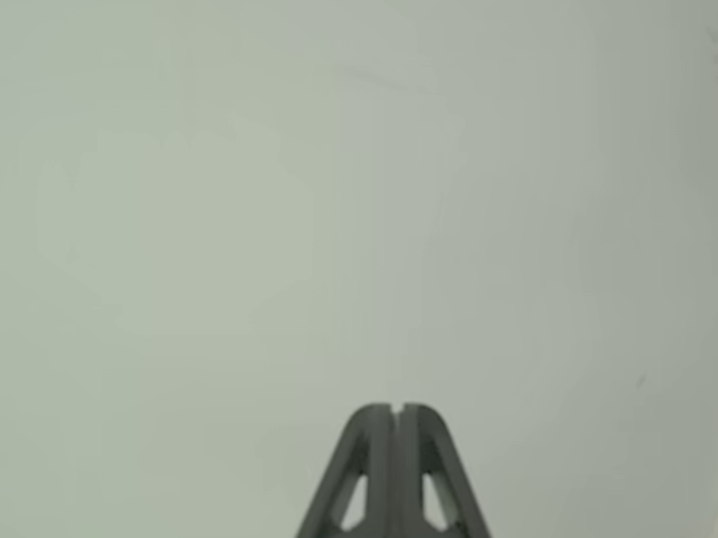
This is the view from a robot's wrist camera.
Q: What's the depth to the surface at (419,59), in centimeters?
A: 60.4 cm.
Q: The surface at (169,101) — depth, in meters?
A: 0.610 m.
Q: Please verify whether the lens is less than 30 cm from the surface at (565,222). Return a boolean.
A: False
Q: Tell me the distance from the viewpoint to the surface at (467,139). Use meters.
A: 0.625 m.
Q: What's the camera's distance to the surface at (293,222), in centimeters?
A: 64.6 cm.
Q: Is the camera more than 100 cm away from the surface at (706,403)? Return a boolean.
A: False
